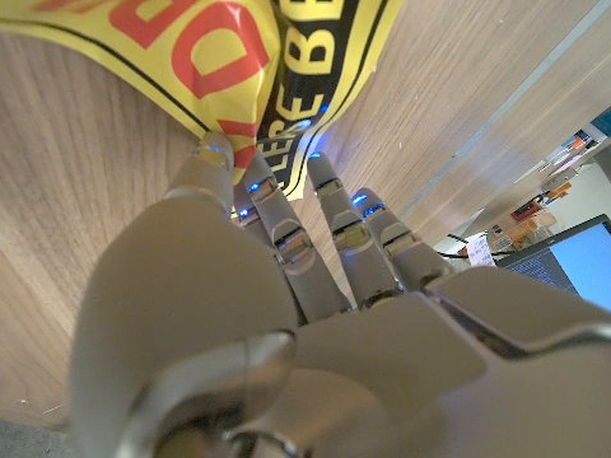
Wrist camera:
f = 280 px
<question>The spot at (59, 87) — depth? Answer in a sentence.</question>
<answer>The estimated depth of the spot at (59, 87) from the camera is 9.7 cm.</answer>
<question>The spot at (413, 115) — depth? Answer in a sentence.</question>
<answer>The estimated depth of the spot at (413, 115) from the camera is 19.8 cm.</answer>
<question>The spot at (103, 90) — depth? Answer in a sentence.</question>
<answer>The estimated depth of the spot at (103, 90) from the camera is 10.5 cm.</answer>
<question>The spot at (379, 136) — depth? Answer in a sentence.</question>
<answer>The estimated depth of the spot at (379, 136) from the camera is 20.1 cm.</answer>
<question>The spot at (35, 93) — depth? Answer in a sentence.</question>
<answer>The estimated depth of the spot at (35, 93) from the camera is 9.4 cm.</answer>
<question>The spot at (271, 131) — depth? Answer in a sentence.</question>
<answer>The estimated depth of the spot at (271, 131) from the camera is 13.4 cm.</answer>
